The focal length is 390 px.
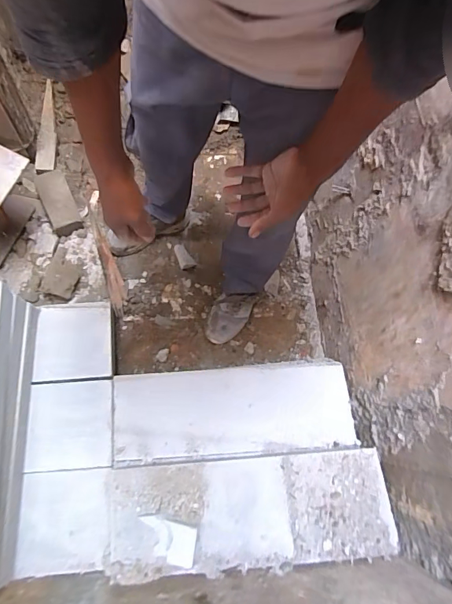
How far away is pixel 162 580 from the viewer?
79.9cm

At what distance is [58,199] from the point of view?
43.66 inches

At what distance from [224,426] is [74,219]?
0.72m

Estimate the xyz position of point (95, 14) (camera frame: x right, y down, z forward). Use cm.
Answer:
(-12.4, -27.2, 33.6)

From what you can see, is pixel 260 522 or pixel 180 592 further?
pixel 260 522

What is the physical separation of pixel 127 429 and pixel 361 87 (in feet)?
2.78

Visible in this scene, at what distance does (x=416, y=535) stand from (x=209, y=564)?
1.337ft

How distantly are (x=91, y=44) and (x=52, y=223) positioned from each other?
85.8 centimetres

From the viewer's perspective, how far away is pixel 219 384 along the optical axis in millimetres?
1032

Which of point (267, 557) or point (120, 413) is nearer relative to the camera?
point (267, 557)

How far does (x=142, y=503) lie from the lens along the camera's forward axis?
855mm

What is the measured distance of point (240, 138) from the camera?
1383mm

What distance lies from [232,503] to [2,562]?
1.548ft

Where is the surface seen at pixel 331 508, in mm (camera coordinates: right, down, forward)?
(212, 422, 896)

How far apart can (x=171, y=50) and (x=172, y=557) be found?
91.6 centimetres

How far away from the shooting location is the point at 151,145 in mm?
739

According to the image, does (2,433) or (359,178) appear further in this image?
(359,178)

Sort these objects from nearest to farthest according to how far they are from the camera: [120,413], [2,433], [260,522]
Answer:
[2,433], [260,522], [120,413]

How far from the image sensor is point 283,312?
125.0 cm

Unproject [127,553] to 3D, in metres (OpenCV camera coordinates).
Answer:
(-0.203, 0.497, 0.822)

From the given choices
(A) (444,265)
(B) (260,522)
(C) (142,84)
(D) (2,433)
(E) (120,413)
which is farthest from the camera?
(E) (120,413)

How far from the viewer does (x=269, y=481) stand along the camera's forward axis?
2.957 ft

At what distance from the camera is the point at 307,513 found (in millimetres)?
888
